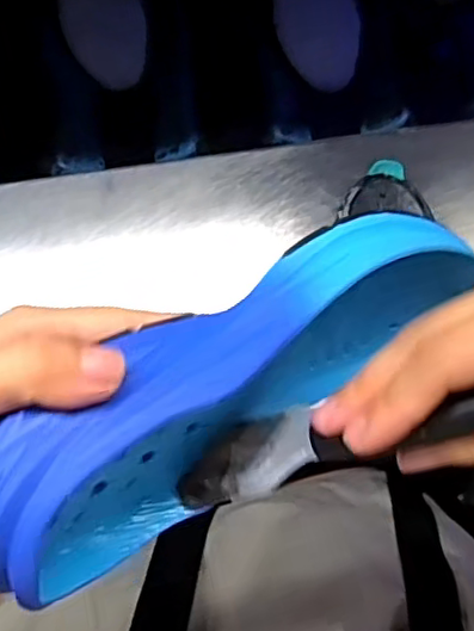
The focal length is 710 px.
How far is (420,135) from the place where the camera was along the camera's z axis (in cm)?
59.9

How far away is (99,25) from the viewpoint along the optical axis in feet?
2.03

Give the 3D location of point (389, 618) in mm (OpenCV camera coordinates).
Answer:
(87, 170, 436)

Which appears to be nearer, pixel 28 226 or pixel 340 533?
pixel 340 533

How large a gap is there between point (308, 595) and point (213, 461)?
0.665 ft

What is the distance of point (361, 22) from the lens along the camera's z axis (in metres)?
0.64

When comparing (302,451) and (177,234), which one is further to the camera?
(177,234)

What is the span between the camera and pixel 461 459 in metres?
0.24

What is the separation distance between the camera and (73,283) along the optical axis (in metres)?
0.54

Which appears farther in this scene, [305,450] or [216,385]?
[305,450]

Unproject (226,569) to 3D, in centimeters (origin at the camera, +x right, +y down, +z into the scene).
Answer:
(-0.7, 15.7, 47.3)

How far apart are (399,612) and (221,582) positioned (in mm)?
107

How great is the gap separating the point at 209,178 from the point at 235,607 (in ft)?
1.02

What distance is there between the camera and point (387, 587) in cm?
45.8

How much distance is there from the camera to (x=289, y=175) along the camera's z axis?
1.888 ft

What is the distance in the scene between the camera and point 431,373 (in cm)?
22.5

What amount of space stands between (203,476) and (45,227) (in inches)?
13.45

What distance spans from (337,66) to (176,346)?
0.49 meters

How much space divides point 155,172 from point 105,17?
0.17 m

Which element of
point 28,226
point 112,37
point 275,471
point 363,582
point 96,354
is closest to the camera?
point 96,354

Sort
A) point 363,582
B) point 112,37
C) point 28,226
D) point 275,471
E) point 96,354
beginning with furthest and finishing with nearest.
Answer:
point 112,37 > point 28,226 > point 363,582 > point 275,471 > point 96,354

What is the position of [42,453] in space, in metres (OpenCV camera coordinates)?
(-0.057, 0.039, 0.213)

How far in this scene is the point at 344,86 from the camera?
2.126 ft
